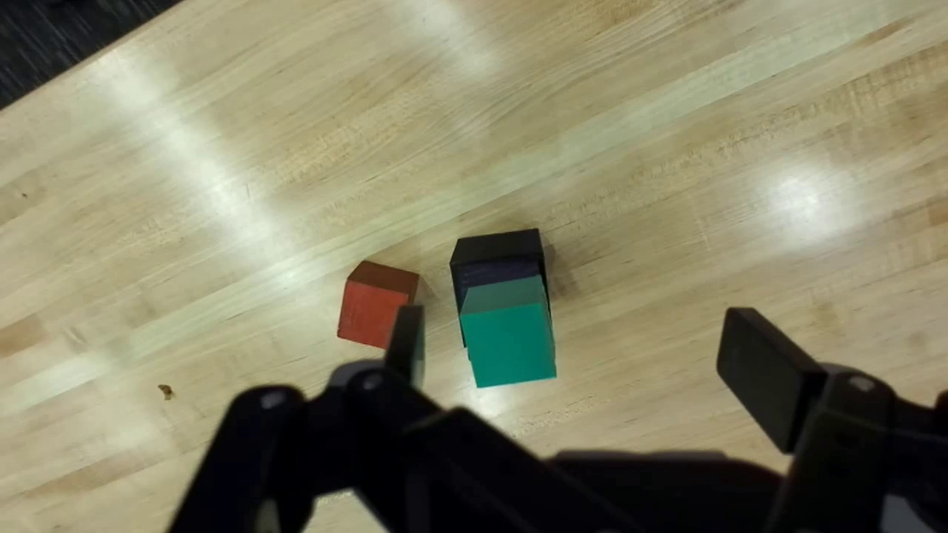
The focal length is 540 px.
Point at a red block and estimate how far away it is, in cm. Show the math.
Location: (373, 309)
Edges: (366, 344), (386, 266)
Span in the image = sqrt((386 - 366)^2 + (344 - 266)^2) = 81 px
True span: about 6.6 cm
Depth = focal length * true span / span in the image = 540 * 6.6 / 81 = 44.0 cm
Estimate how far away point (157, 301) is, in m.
0.488
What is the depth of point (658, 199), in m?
0.422
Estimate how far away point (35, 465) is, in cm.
56.3
